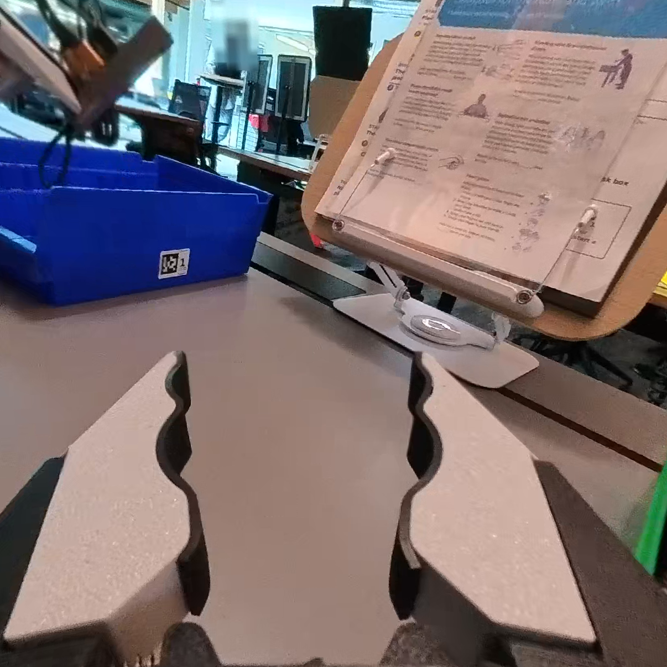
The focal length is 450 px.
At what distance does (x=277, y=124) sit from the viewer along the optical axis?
14.027 feet

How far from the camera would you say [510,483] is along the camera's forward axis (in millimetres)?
83

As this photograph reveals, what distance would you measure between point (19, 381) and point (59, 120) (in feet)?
2.65

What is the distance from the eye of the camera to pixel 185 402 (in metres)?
0.12

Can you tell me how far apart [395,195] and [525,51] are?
0.17 meters

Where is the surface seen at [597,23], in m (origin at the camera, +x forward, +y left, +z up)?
(0.443, -0.224, 0.260)

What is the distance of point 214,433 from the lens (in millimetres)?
283

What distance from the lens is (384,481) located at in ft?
0.93

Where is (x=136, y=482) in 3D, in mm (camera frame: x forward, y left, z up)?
(77, 37, -28)

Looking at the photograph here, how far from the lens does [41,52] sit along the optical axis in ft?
1.18

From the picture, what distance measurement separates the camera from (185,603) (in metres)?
0.07

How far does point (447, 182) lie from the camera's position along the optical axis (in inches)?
17.89

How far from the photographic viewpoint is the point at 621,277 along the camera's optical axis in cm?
37.9

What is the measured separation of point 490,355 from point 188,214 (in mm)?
372

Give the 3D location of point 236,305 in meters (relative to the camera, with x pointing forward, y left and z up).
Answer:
(0.495, 0.109, 0.027)
